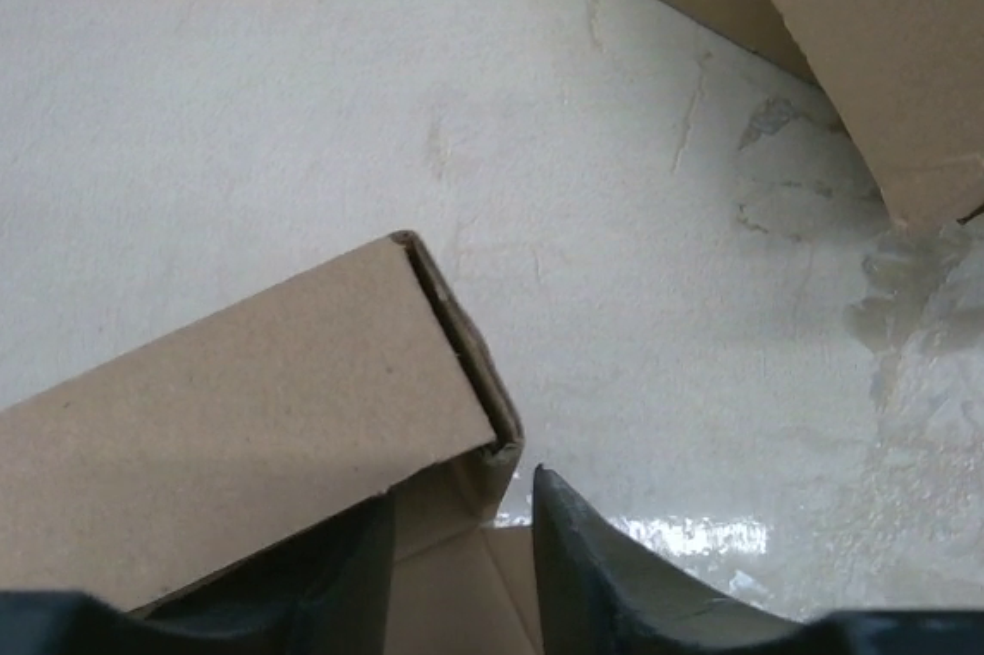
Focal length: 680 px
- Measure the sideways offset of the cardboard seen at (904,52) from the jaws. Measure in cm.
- Right by 9.7 cm.
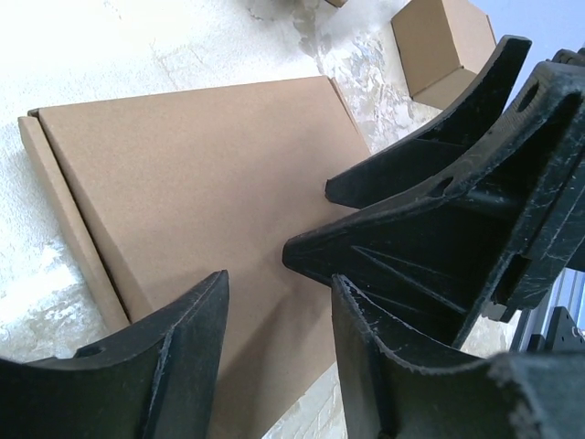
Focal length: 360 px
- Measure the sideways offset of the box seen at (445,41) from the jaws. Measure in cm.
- Right by 15.7 cm.
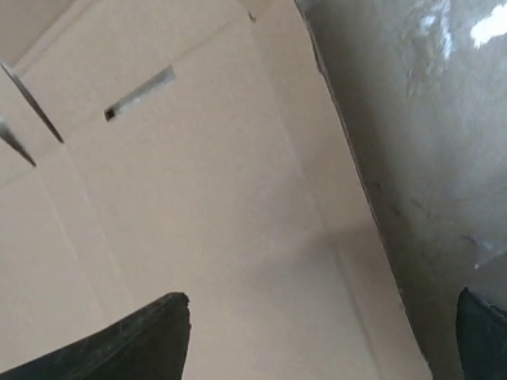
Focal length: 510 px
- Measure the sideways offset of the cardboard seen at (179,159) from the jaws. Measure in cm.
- Left by 5.5 cm.
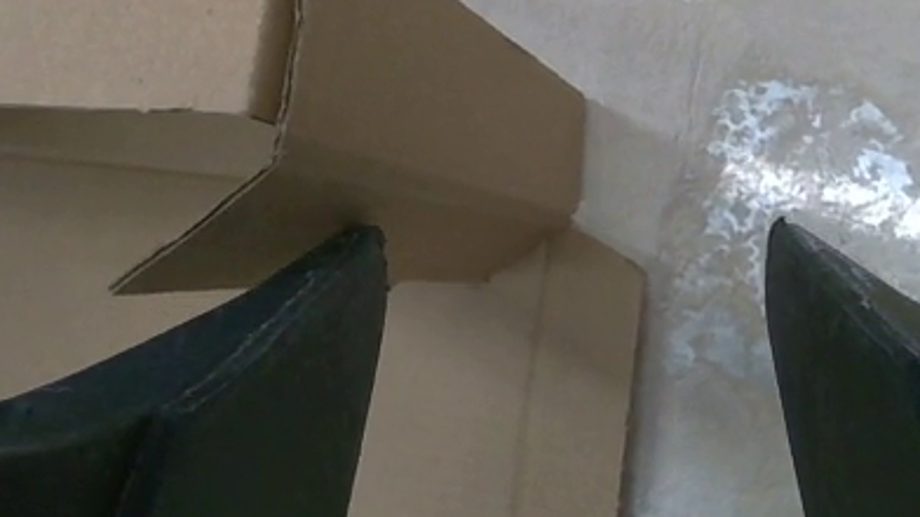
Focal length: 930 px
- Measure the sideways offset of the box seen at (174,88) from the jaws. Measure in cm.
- Left by 4.5 cm.
